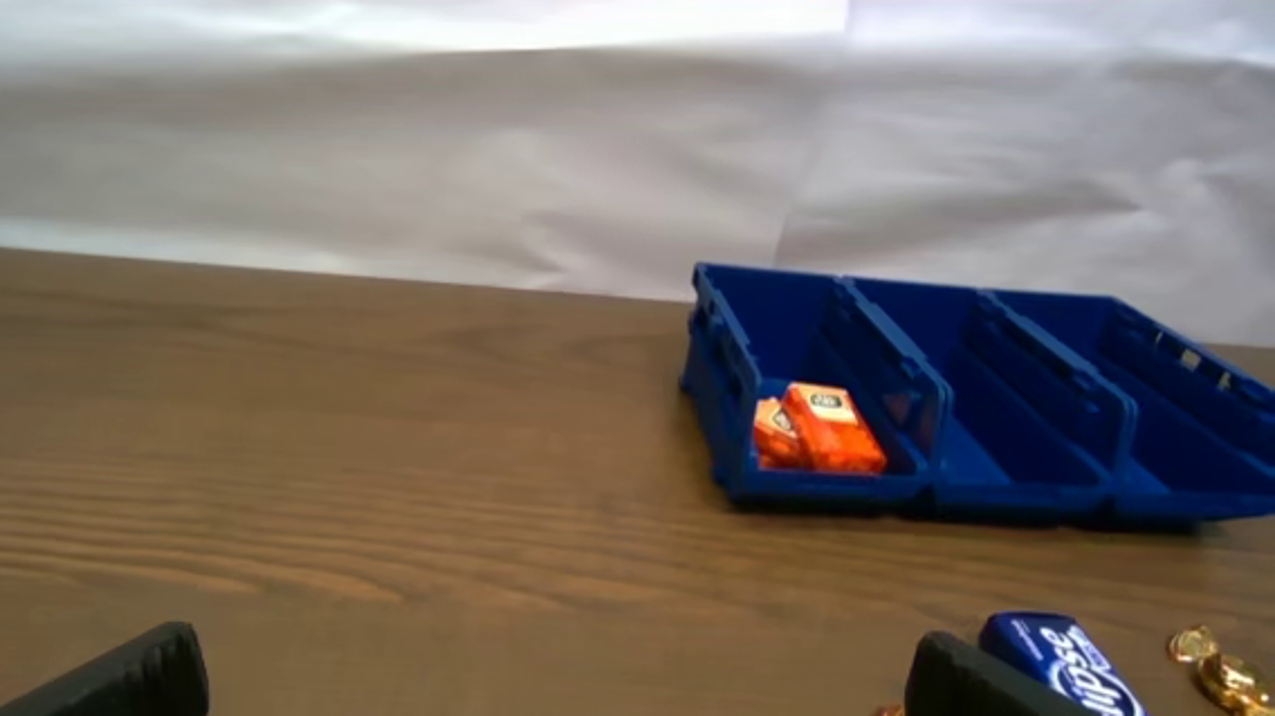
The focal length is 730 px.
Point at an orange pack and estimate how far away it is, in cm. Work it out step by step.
Pixel: (838, 441)
Endpoints: (803, 385), (854, 470)
Span in the image = sqrt((854 - 803)**2 + (470 - 385)**2) = 99 px
True span ~ 5.5 cm
Depth = focal length * true span / span in the image = 730 * 5.5 / 99 = 40.6 cm
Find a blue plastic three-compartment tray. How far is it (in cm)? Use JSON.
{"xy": [1053, 414], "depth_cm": 40.7}
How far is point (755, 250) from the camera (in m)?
0.577
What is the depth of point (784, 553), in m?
0.368
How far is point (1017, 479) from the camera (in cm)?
42.9
